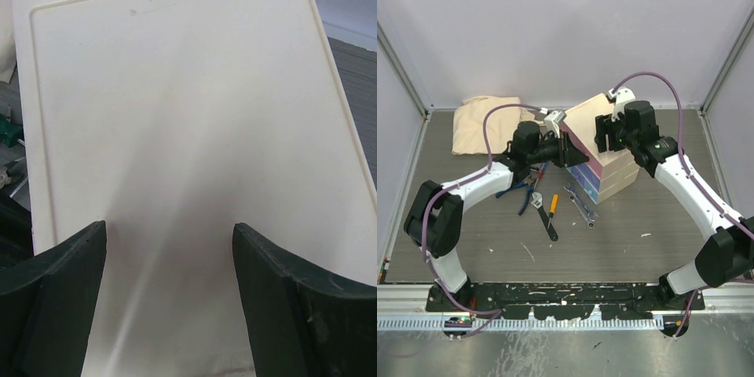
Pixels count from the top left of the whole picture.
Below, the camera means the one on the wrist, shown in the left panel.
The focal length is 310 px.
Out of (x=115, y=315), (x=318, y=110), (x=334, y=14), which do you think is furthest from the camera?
(x=334, y=14)

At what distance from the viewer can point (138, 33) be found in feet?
0.588

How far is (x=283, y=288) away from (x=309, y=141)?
0.101 metres

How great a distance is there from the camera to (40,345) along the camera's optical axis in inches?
2.99

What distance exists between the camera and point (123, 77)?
0.173m

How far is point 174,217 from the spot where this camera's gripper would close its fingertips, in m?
0.009

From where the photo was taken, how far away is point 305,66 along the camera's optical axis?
172mm

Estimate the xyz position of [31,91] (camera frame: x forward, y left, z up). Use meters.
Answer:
(0.170, 0.090, 0.055)

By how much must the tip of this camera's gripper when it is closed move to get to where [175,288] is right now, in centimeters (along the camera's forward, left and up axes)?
(-0.2, -0.4, -2.8)

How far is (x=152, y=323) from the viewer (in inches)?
5.66

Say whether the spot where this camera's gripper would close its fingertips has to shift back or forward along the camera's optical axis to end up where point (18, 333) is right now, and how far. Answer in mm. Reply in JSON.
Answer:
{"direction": "back", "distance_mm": 84}

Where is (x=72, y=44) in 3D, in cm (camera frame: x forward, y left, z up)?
(17.9, 6.9, 8.5)

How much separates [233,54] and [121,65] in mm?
63

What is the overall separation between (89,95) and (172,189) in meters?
0.072

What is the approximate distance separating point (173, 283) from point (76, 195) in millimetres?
67

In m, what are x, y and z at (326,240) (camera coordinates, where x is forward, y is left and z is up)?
(0.150, -0.066, -0.025)

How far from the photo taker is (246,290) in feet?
0.405

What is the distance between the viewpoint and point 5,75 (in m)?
0.418

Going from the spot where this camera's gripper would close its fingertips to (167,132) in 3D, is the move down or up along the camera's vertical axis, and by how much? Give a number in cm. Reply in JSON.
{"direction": "up", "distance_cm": 5.0}

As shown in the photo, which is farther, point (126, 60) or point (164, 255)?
point (126, 60)

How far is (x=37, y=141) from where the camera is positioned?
0.536 feet

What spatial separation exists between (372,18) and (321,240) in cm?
42.3

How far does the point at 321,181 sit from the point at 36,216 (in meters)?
0.147

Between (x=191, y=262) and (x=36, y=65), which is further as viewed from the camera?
(x=36, y=65)

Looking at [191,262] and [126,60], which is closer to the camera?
[191,262]

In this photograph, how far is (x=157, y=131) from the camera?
16.5 cm

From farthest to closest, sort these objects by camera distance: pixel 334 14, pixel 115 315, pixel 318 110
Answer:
pixel 334 14, pixel 318 110, pixel 115 315
